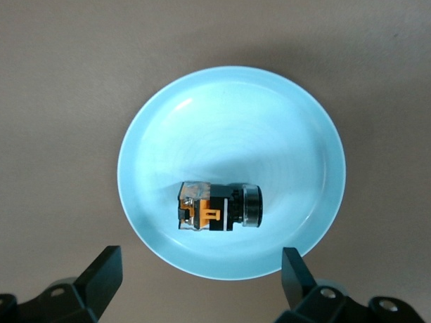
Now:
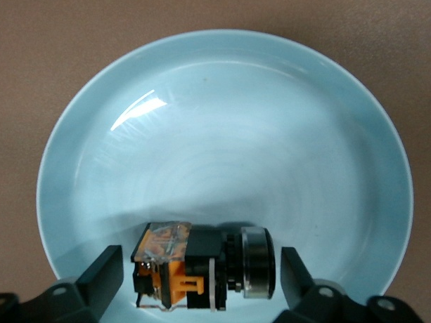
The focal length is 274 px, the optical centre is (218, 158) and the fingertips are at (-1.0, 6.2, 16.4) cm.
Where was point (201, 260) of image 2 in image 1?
[219, 199]
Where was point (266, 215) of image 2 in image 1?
[258, 179]
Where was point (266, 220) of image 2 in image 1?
[258, 182]
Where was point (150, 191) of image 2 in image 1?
[184, 160]
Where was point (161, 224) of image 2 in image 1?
[191, 182]
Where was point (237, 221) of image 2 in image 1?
[239, 182]
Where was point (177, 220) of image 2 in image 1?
[201, 181]
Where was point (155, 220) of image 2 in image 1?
[187, 180]
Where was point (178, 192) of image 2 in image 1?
[202, 162]
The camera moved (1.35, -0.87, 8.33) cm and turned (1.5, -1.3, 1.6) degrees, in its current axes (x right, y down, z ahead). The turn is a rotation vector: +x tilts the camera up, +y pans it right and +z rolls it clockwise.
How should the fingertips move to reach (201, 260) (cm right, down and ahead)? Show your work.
Match in image 1: (219, 199)
Lens distortion: small
Without the rotation = (219, 199) rotated by (-1.5, 1.3, -1.6) degrees = (226, 206)
Parallax in y = 206 - 260 = -54 px
Pixels from centre = 206 - 158 = 48 px
Depth = (focal length * move down - pixels from centre * move ahead) / parallax = (274 * (-0.87) - 48 * 8.33) / (-54) = (-238.38 - 399.84) / (-54) = -638.22 / (-54) = 11.8 cm
Right of the camera = (x - centre x) * depth / focal length = (201 - 218) * 11.8 / 274 = -0.7 cm
Down from the camera = (y - centre y) * depth / focal length = (260 - 158) * 11.8 / 274 = 4.4 cm
Offset = (right, down, depth) - fingertips = (-0.7, 4.4, 11.8) - (-1.0, 6.2, 16.4) = (0.3, -1.8, -4.6) cm
Between the fingers? no
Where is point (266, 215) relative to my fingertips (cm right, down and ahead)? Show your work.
Match in image 1: (258, 179)
Lens distortion: small
Without the rotation = (258, 179) rotated by (-1.5, 1.3, -1.6) degrees = (265, 185)
Parallax in y = 185 - 215 = -30 px
Pixels from centre = 185 - 158 = 27 px
Depth = (focal length * move down - pixels from centre * move ahead) / parallax = (274 * (-0.87) - 27 * 8.33) / (-30) = (-238.38 - 224.91) / (-30) = -463.29 / (-30) = 15.4 cm
Right of the camera = (x - centre x) * depth / focal length = (266 - 218) * 15.4 / 274 = 2.7 cm
Down from the camera = (y - centre y) * depth / focal length = (215 - 158) * 15.4 / 274 = 3.2 cm
Offset = (right, down, depth) - fingertips = (2.7, 3.2, 15.4) - (-1.0, 6.2, 16.4) = (3.7, -3.0, -1.0) cm
Between the fingers? no
